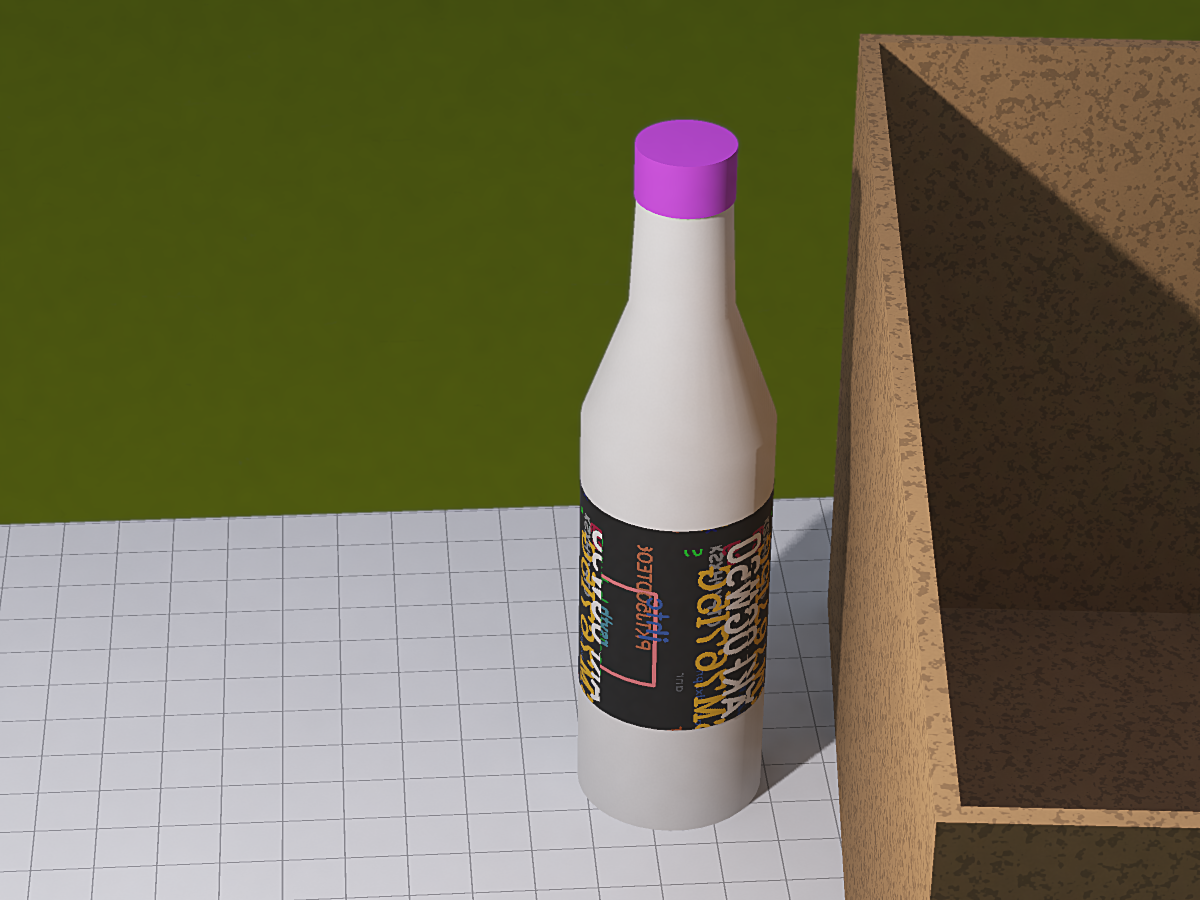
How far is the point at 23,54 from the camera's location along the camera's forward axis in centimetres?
351.0

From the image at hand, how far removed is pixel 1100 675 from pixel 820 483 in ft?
5.503

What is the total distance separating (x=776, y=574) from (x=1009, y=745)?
0.126 meters

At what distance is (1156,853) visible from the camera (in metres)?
0.749

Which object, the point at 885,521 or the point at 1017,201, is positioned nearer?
the point at 885,521

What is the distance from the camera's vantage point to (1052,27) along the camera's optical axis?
359.3 cm

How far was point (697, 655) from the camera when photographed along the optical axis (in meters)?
1.056

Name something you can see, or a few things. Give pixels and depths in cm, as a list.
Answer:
- bottle (676, 510): 102.7 cm

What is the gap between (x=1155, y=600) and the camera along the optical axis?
3.906 ft

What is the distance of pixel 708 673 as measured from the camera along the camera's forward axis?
1.061 m

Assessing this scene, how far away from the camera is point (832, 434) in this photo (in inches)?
114.30

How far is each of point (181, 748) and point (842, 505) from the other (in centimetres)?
23.2

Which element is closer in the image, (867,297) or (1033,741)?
(867,297)

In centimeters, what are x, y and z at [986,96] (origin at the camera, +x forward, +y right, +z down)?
(108.8, 12.3, -11.3)

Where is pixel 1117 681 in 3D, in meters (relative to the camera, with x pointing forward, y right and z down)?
(1.158, 0.176, 0.079)

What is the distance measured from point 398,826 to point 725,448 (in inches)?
6.85

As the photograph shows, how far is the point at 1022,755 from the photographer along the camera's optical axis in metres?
1.123
